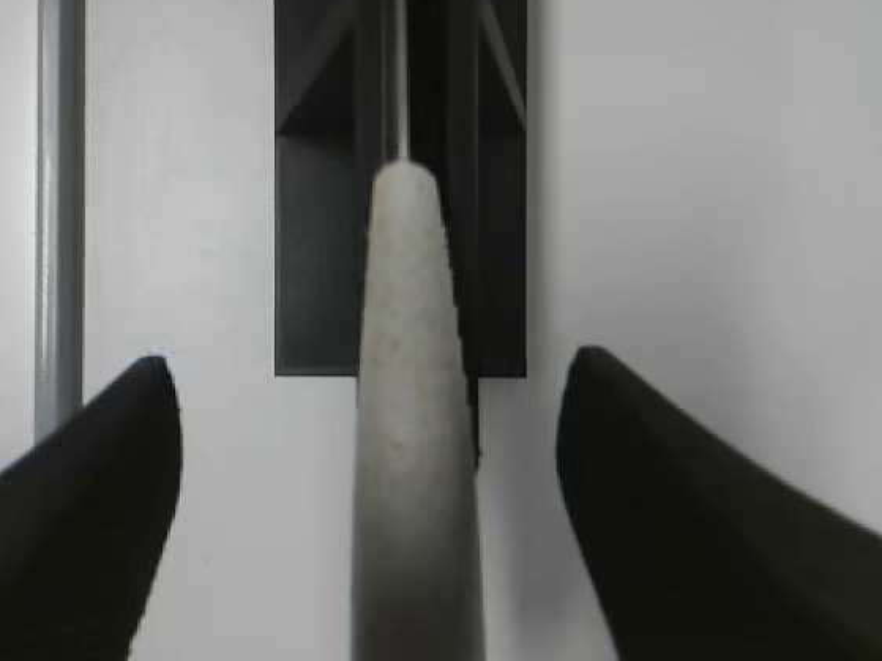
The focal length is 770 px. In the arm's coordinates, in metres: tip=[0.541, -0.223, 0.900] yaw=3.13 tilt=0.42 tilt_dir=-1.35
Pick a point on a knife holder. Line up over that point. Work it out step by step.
Knife holder: at (322, 253)
Where the gripper would land: (372, 415)
Error right in the image ≈ -0.024 m
Error up in the image ≈ 0.024 m
Image right, in the arm's axes = (cos(yaw), sin(yaw)) = (cos(3.13), sin(3.13)) = (-1.000, 0.012)
Image up, in the arm's axes = (-sin(yaw), cos(yaw)) = (-0.012, -1.000)
Move = error right × image right + error up × image up = -0.024 × (-1.000, 0.012) + 0.024 × (-0.012, -1.000) = (0.024, -0.024) m
Goal = tip + move = (0.541, -0.223) + (0.024, -0.024) = (0.565, -0.247) m
Distance to move = √(0.024² + (-0.024)²) = 0.034 m
Lined up already (within 0.02 m)? 0.034 ≥ 0.02, so no
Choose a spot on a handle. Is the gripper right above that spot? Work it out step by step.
Handle: at (417, 456)
Where the gripper would land: (372, 415)
Error right in the image ≈ 0.008 m
Error up in the image ≈ 0.000 m
Image right, in the arm's axes = (cos(yaw), sin(yaw)) = (cos(3.13), sin(3.13)) = (-1.000, 0.012)
Image up, in the arm's axes = (-sin(yaw), cos(yaw)) = (-0.012, -1.000)
Move = error right × image right + error up × image up = 0.008 × (-1.000, 0.012) + 0.000 × (-0.012, -1.000) = (-0.008, 0.000) m
Goal = tip + move = (0.541, -0.223) + (-0.008, 0.000) = (0.533, -0.223) m
Distance to move = √((-0.008)² + 0.000²) = 0.008 m
Lined up (within 0.02 m)? 0.008 < 0.02, so yes
